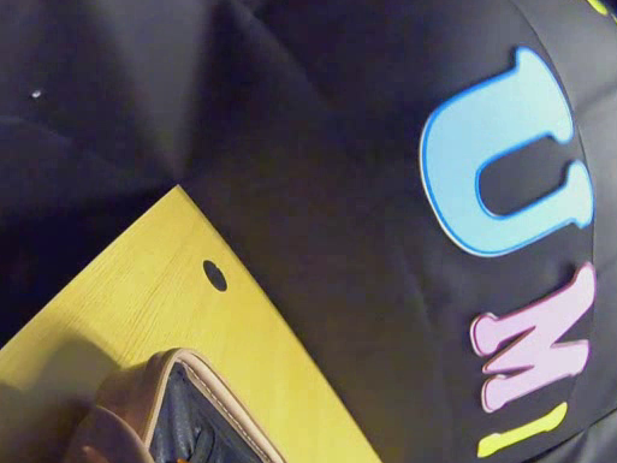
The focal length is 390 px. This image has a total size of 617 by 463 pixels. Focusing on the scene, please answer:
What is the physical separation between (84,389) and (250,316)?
38.6cm

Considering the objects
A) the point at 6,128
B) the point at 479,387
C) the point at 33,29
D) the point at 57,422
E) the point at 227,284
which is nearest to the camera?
the point at 57,422

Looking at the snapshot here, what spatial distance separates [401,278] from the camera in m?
0.642

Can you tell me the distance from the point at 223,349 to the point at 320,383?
353mm

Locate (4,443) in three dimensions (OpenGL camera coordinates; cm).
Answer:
(-17.4, -14.5, -14.8)

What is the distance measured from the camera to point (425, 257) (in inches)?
24.20

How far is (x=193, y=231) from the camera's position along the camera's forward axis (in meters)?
0.611

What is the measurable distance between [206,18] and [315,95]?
0.187 metres

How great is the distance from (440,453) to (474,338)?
1.686 ft

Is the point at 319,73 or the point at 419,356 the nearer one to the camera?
the point at 319,73

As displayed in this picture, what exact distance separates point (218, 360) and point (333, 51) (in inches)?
18.90

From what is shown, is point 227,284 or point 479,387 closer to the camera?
point 227,284

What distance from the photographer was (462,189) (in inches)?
21.17

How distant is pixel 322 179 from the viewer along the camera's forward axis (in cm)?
57.8

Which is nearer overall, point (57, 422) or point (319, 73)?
point (57, 422)

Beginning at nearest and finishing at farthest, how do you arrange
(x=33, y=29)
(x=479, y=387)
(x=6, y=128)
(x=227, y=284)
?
(x=33, y=29)
(x=6, y=128)
(x=227, y=284)
(x=479, y=387)

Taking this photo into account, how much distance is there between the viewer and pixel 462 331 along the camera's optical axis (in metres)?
0.679

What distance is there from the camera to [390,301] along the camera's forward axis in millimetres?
670

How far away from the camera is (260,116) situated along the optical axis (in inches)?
21.08

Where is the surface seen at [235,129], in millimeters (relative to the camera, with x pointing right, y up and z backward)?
(-98, 172, -556)

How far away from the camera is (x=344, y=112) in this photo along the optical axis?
51.3 cm

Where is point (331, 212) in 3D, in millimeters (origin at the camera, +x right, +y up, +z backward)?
(36, 34, -605)

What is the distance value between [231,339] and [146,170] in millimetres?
357
